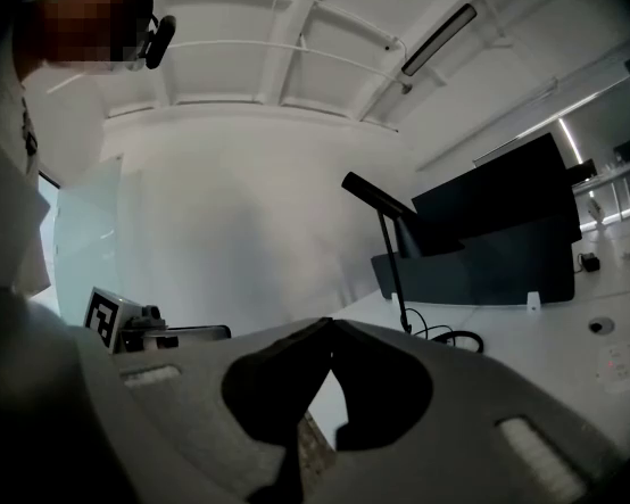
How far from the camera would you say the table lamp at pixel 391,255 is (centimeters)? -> around 37.5 centimeters
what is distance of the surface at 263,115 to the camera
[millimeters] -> around 1949 millimeters
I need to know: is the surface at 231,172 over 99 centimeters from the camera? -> yes
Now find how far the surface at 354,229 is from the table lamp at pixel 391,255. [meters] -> around 1.694 meters
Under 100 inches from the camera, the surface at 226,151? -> yes
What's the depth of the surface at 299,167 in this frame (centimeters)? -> around 195.6 centimeters
